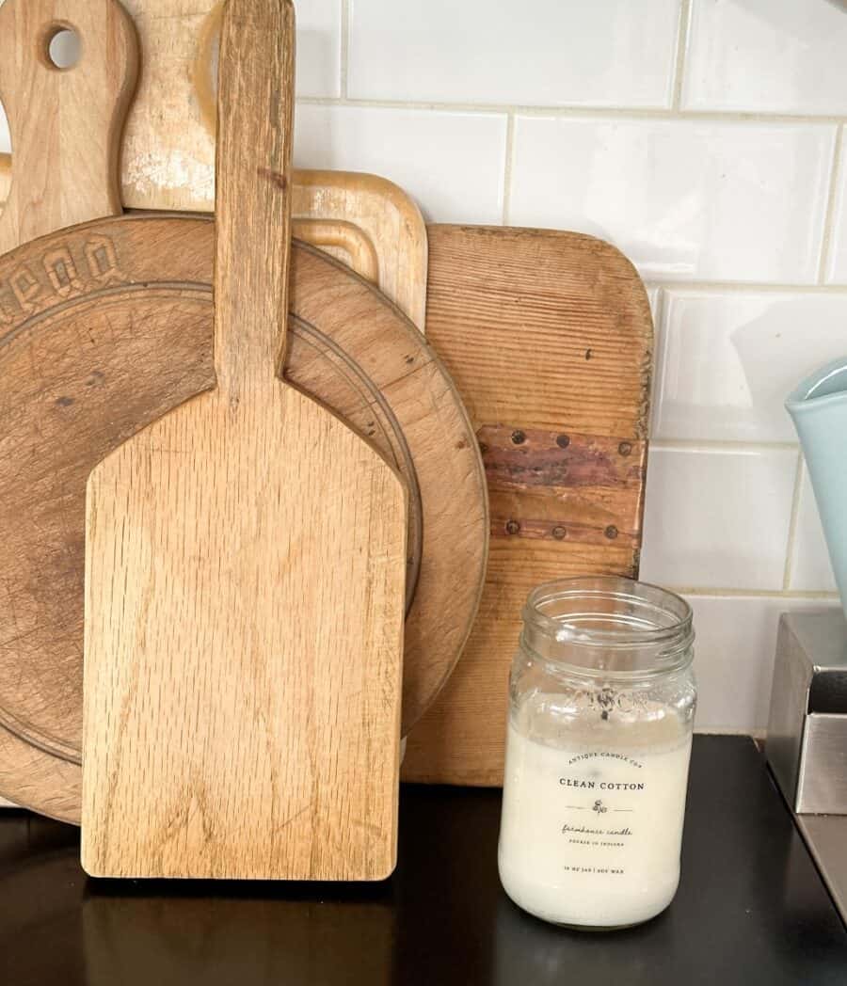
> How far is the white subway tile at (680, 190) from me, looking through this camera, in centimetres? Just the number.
80.8
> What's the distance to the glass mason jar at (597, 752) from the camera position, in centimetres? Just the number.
69.4
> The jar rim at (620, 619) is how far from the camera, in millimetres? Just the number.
755
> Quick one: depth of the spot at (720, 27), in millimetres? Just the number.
791
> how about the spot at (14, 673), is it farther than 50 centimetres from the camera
yes
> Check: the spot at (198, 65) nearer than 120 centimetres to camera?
yes
